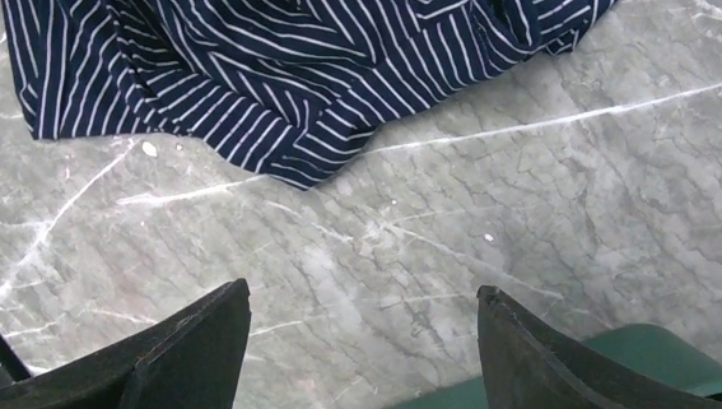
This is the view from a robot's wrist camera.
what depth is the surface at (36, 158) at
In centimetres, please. 28.7 centimetres.
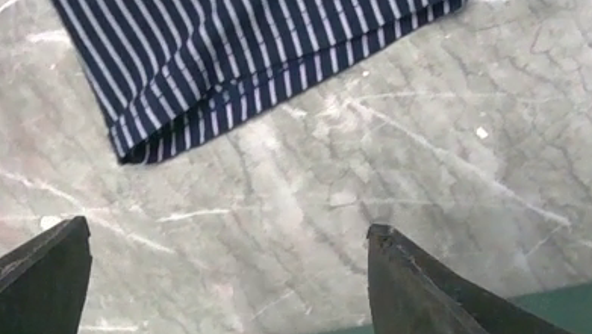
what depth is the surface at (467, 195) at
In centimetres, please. 25.5 centimetres.
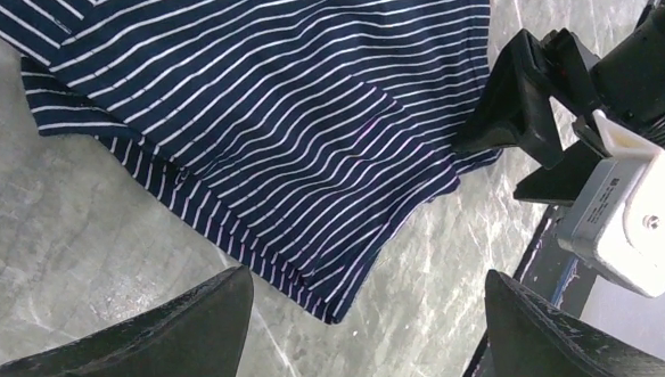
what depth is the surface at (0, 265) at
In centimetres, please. 18.6 centimetres.
